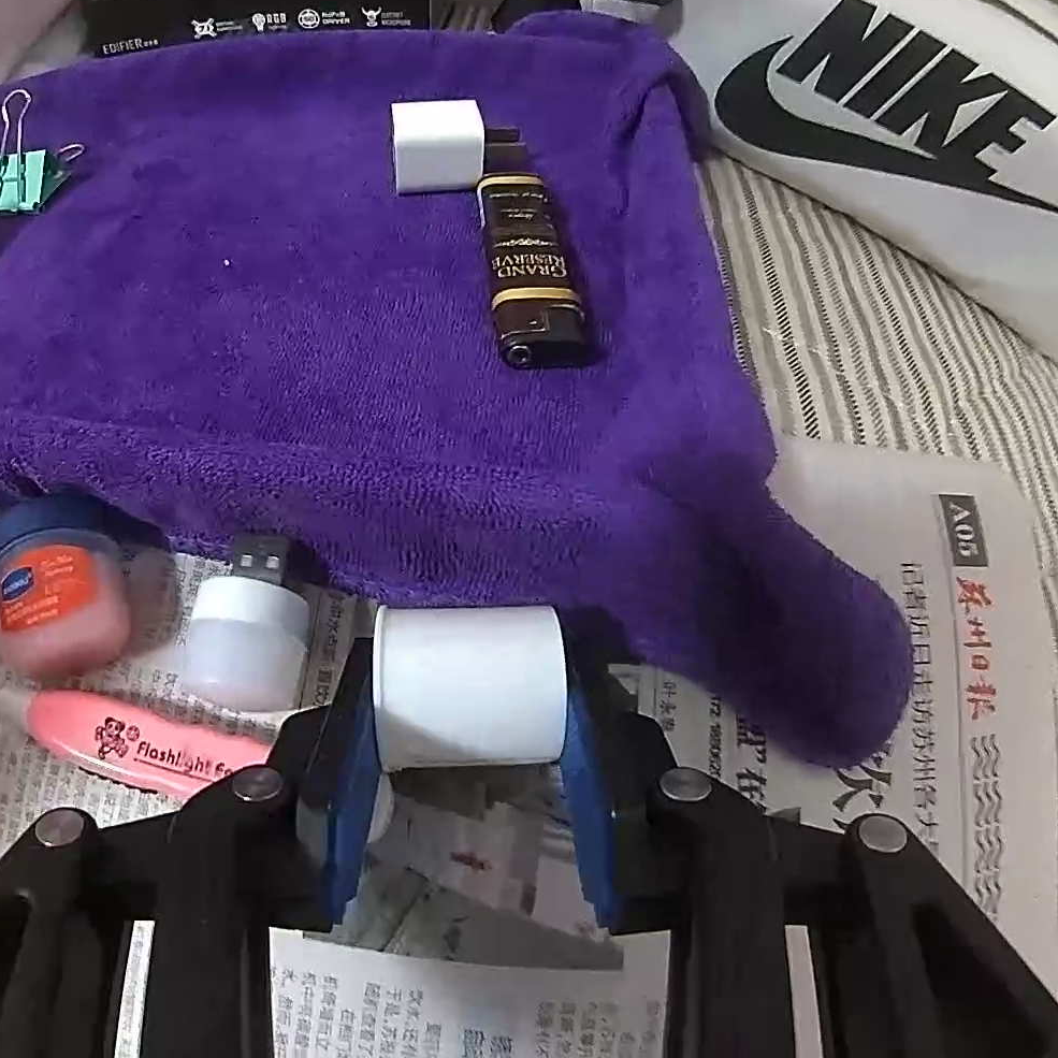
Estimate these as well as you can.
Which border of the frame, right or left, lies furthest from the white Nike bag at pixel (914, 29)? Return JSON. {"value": "left"}
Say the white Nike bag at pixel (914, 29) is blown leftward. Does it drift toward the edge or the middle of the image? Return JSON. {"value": "the middle"}
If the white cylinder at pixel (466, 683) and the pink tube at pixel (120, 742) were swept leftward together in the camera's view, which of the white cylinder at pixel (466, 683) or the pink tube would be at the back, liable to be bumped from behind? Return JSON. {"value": "the white cylinder"}
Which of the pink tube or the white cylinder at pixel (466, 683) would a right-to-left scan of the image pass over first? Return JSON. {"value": "the white cylinder"}
